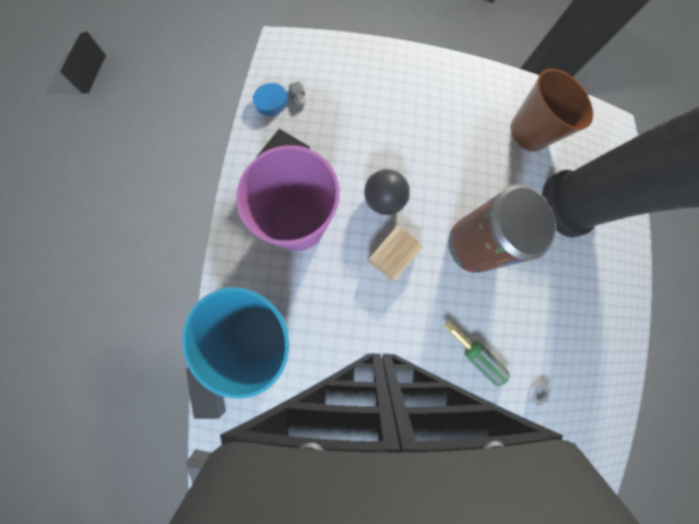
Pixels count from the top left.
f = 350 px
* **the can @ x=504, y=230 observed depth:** 266 millimetres.
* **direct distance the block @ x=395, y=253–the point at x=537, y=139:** 232 millimetres.
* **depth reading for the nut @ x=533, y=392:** 359 millimetres.
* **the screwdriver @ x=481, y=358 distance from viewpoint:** 352 millimetres.
